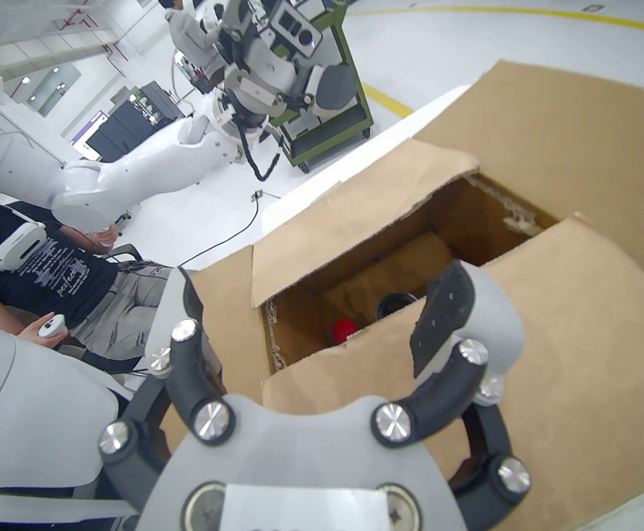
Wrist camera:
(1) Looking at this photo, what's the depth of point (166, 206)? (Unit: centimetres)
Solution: 290.7 cm
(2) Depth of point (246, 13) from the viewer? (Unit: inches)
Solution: 7.7 in
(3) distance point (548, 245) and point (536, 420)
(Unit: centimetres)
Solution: 10.1 cm
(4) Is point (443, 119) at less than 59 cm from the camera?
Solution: yes
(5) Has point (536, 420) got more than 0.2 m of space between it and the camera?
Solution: no
